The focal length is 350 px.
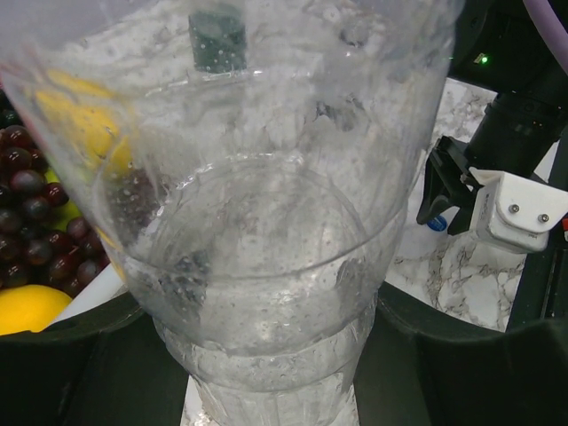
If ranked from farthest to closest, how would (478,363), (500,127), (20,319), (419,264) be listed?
(419,264) > (500,127) > (20,319) > (478,363)

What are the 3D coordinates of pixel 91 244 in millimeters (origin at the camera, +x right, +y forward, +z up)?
(-156, 276, -22)

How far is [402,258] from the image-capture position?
0.378m

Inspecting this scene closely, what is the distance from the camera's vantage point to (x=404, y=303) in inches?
3.54

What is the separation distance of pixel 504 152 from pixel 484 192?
4.9 cm

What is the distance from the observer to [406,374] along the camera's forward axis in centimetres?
6.8

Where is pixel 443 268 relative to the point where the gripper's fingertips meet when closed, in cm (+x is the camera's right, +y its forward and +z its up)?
(17.7, 22.7, -3.7)

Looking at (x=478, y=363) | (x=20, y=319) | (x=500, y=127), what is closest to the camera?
(x=478, y=363)

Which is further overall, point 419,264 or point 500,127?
point 419,264

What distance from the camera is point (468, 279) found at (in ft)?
1.218

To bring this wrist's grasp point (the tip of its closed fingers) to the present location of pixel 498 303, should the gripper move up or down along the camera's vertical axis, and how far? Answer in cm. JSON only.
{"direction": "down", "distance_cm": 7.1}

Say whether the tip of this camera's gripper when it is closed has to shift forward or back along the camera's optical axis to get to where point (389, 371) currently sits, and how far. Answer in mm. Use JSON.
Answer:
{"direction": "back", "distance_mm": 70}

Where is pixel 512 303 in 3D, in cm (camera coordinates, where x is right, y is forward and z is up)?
(23.8, 36.1, -9.0)

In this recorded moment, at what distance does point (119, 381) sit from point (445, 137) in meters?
0.342

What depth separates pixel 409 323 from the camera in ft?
0.247

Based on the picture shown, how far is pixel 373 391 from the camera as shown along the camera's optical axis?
0.095 m

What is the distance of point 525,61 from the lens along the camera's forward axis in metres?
0.230

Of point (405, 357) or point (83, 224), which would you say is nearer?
point (405, 357)

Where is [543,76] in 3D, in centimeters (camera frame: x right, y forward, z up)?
(18.1, 24.2, 9.9)

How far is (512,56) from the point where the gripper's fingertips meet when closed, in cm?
21.4

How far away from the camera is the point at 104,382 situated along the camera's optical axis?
0.069 m

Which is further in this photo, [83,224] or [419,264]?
[419,264]

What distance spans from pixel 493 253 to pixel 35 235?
0.450 meters

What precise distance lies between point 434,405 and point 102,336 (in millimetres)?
64

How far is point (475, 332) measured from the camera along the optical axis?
69mm

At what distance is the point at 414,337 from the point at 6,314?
0.942 ft

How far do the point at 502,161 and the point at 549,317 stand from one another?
19.9 cm
